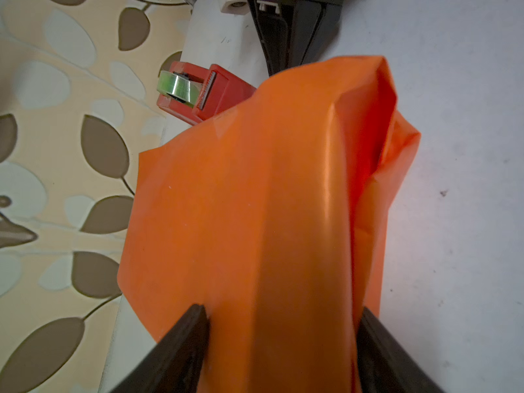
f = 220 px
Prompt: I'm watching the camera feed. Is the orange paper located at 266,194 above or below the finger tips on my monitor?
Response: Above.

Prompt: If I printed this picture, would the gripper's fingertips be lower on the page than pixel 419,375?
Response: No.

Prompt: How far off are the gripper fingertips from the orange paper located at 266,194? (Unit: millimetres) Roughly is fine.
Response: 53 mm.

